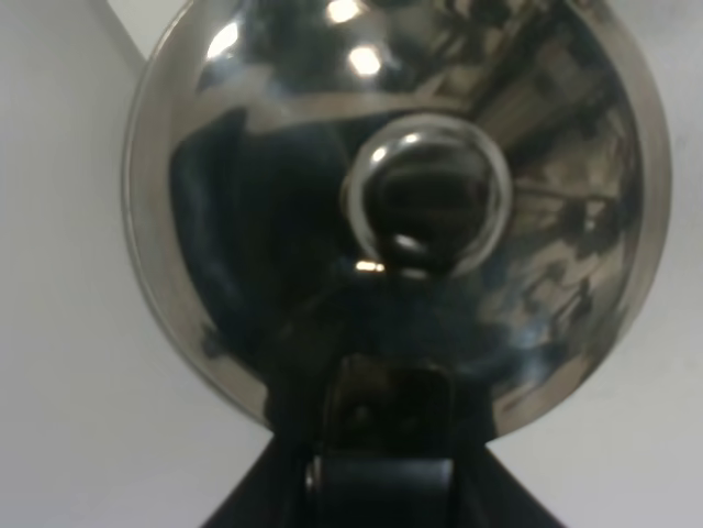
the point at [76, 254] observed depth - 33.2 centimeters
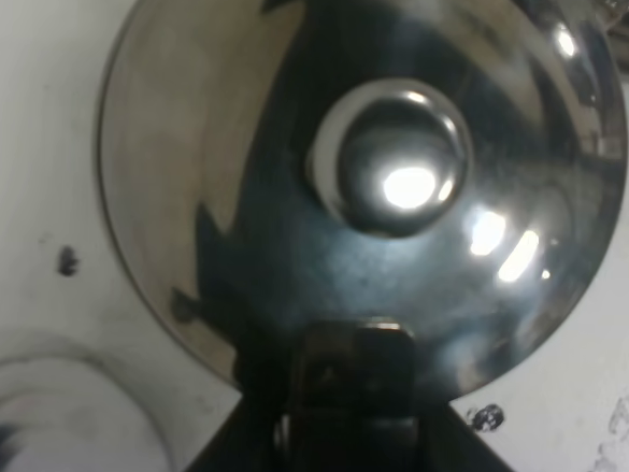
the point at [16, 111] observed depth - 21.8 centimeters
